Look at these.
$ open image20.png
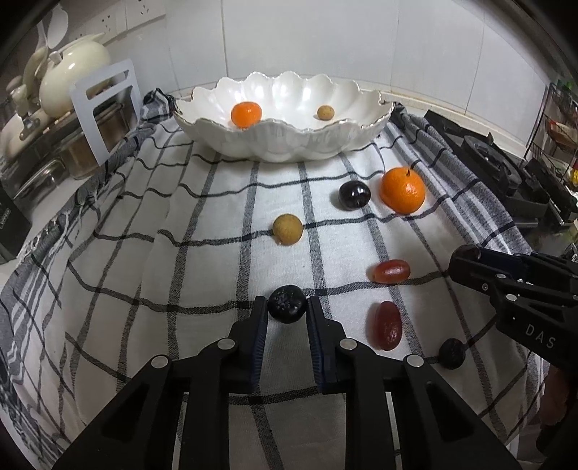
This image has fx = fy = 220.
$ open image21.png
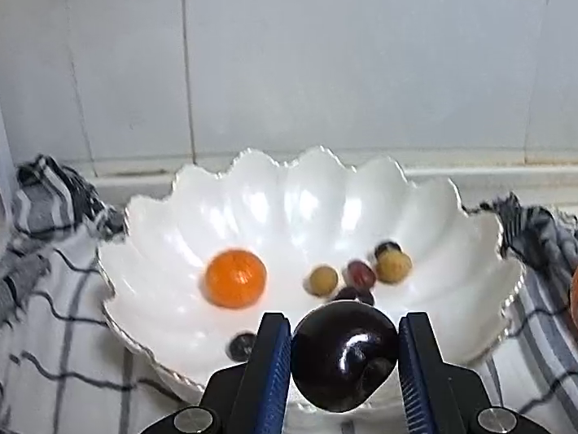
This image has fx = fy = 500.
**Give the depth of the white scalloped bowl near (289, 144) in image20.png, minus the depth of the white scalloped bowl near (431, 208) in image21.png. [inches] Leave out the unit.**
-9.3

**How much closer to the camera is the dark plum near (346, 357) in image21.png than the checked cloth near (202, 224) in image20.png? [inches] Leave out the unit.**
2.7

